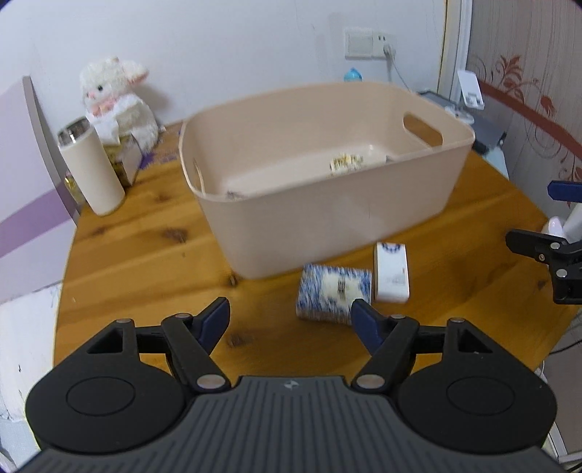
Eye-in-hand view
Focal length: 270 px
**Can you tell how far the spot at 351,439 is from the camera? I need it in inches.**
1.6in

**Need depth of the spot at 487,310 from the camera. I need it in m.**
0.218m

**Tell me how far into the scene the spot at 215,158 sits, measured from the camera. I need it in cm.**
33.5cm

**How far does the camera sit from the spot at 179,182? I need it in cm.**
39.4cm

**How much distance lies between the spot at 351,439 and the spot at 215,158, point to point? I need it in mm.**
345mm

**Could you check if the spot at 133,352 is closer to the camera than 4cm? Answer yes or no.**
no

